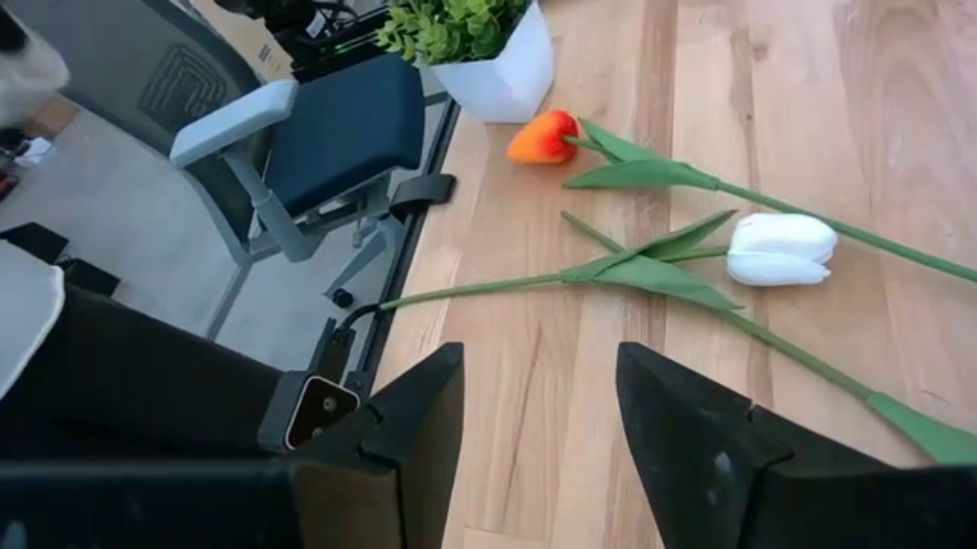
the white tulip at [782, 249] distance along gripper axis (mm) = 120
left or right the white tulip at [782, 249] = right
